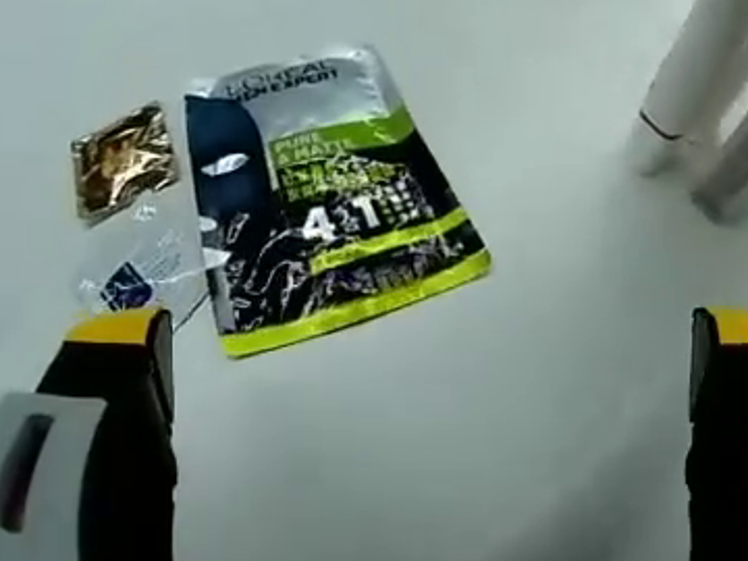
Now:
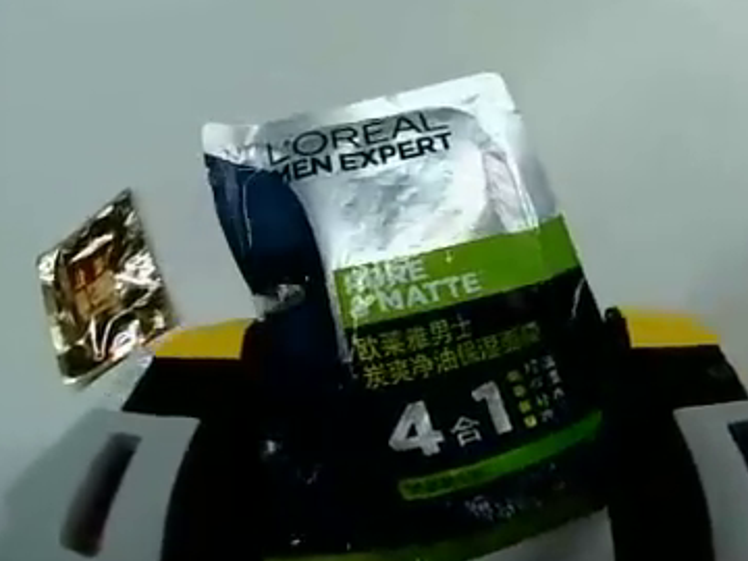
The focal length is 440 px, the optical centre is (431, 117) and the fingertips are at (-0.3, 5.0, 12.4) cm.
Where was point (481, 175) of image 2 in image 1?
[356, 89]
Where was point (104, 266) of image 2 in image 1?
[129, 145]
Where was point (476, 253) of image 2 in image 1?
[352, 128]
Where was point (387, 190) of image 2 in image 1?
[299, 99]
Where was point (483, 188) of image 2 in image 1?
[357, 95]
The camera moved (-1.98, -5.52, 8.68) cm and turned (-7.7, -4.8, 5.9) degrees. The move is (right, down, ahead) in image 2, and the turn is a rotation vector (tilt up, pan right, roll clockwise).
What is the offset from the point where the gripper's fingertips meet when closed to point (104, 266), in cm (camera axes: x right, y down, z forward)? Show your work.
Match in image 1: (129, 145)
Lens distortion: too large to triangulate
Depth ≈ 13.0 cm
Right of the camera ≈ -12.8 cm
Down from the camera ≈ 5.9 cm
Offset = (right, down, depth) - fingertips = (-12.8, 5.9, 13.0) - (-0.3, 5.0, 12.4) = (-12.5, 0.9, 0.6) cm
Between the fingers? no
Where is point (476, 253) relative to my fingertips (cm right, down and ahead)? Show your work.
Match in image 1: (352, 128)
Lens distortion: small
Corrected for the turn = (352, 128) rotated by (7.7, 4.8, -5.9) degrees = (388, 75)
Shift in y = 75 - 253 = -178 px
Pixels from centre = 75 - 117 = -42 px
Depth = (focal length × move down - pixels from centre × move ahead) / shift = (440 × (-5.52) - (-42) × 8.68) / (-178) = (-2428.8 - (-364.56)) / (-178) = -2064.24 / (-178) = 11.6 cm
Right of the camera = (x - centre x) × depth / focal length = (476 - 431) × 11.6 / 440 = 1.2 cm
Down from the camera = (y - centre y) × depth / focal length = (253 - 117) × 11.6 / 440 = 3.6 cm
Offset = (right, down, depth) - fingertips = (1.2, 3.6, 11.6) - (-0.3, 5.0, 12.4) = (1.5, -1.4, -0.8) cm
Between the fingers? maybe
